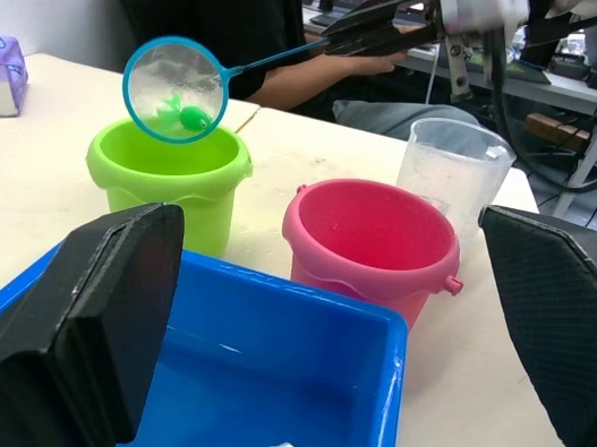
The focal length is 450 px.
Using depth, how far is pixel (306, 226) from pixel (212, 370) in cm?
11 centimeters

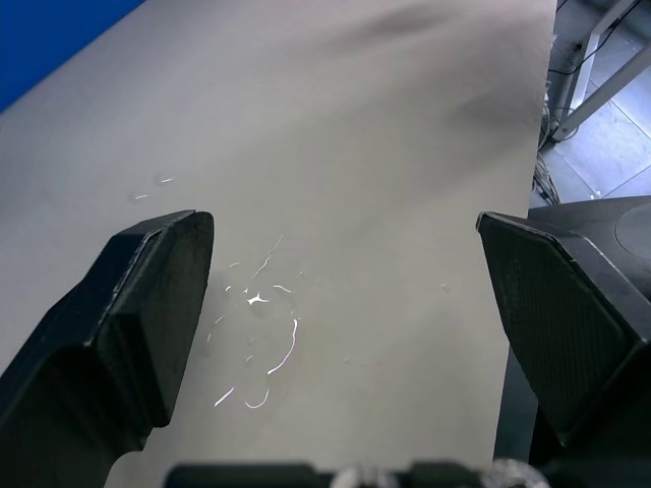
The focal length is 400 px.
Using depth, how far is pixel (600, 319) from pixel (459, 98) in cm?
19 centimeters

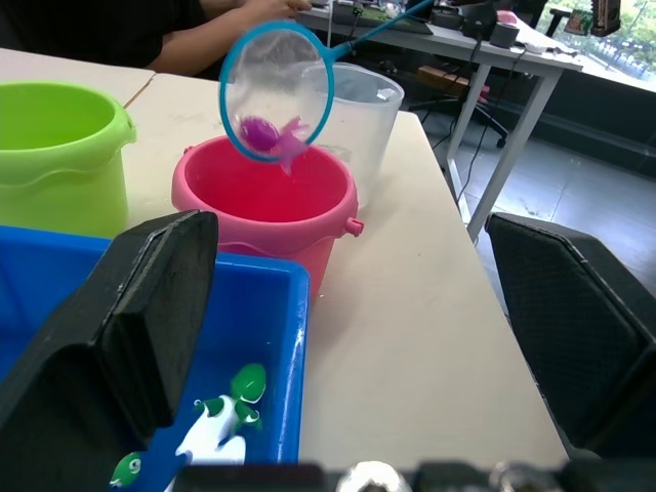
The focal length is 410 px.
Using depth, how far is pixel (373, 171) from pixel (172, 376) in cm?
33 centimeters

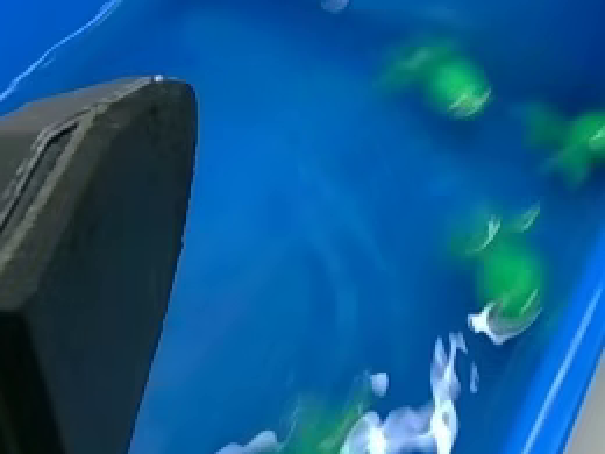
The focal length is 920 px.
Using depth, how far is pixel (345, 441) from pixel (471, 73) in cm?
13 centimeters

